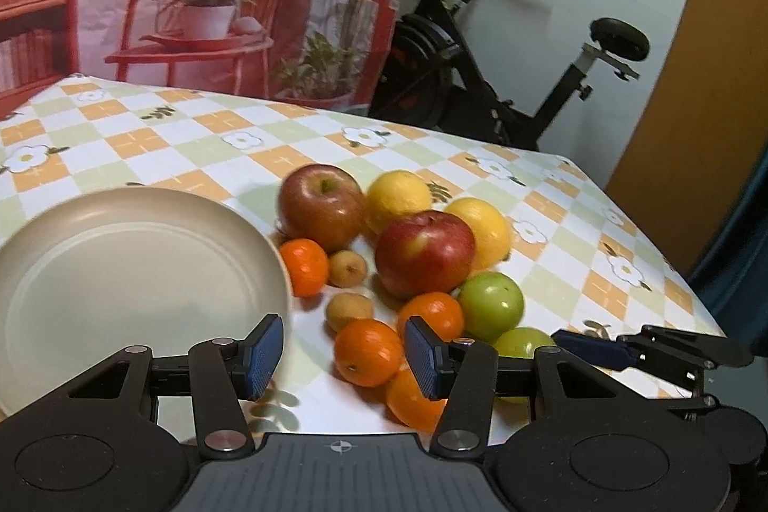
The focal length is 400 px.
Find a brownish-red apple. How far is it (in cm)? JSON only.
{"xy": [321, 201], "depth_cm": 26.0}
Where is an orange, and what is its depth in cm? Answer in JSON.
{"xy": [368, 349], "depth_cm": 19.4}
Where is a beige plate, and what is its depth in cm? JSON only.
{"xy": [165, 270], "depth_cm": 23.8}
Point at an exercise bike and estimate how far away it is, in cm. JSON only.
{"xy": [416, 89], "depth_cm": 138.5}
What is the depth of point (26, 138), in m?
0.324
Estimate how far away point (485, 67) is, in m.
1.436
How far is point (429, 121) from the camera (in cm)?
142.2
